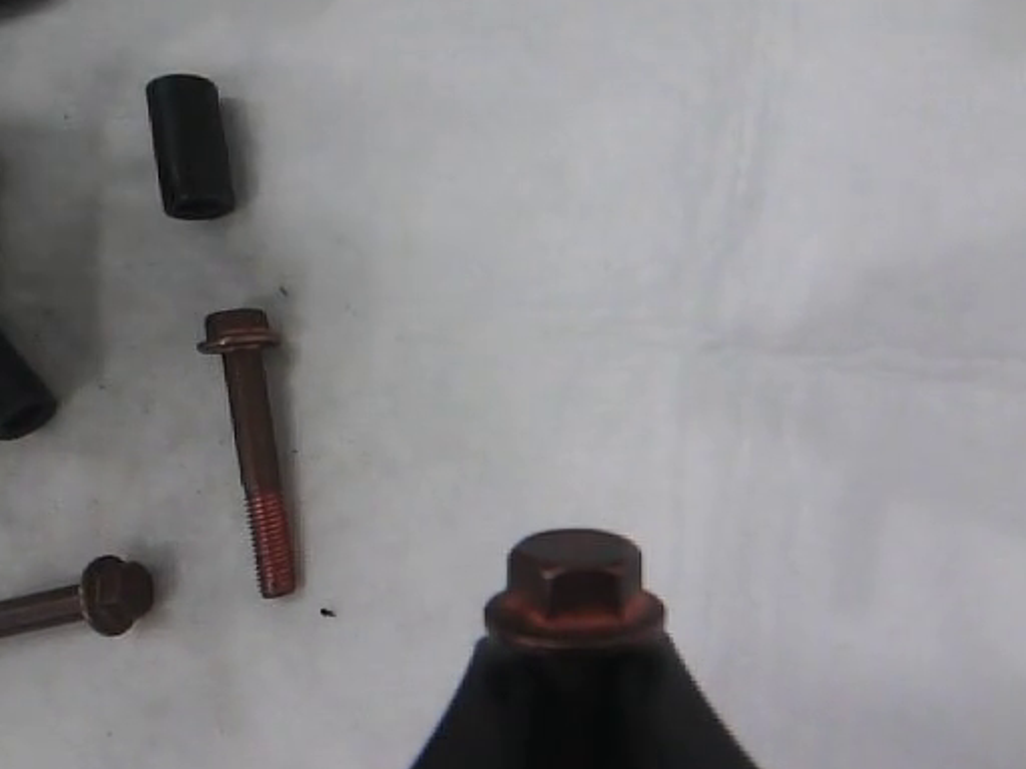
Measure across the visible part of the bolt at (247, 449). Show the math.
Real size ≈ 6.6 cm
Opposite edges: (236, 311), (257, 573)
Apparent size = √((257 − 236)² + (573 − 311)²) = 263 px
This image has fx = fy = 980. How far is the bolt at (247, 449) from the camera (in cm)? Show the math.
Depth = focal length × real size / apparent size = 980 × 6.6 / 263 = 24.6 cm
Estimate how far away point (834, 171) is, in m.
0.24
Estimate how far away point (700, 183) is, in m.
0.25
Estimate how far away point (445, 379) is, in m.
0.26
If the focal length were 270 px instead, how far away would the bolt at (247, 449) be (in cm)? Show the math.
Depth = focal length × real size / apparent size = 270 × 6.6 / 263 = 6.8 cm
